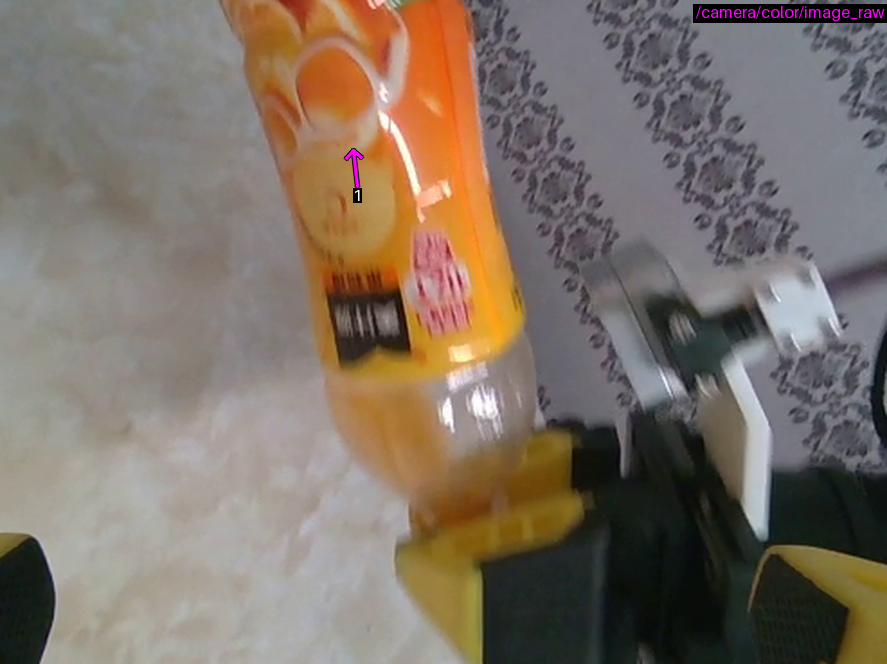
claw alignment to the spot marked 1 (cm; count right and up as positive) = (-1.1, 3.5)
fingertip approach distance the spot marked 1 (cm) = 9.5
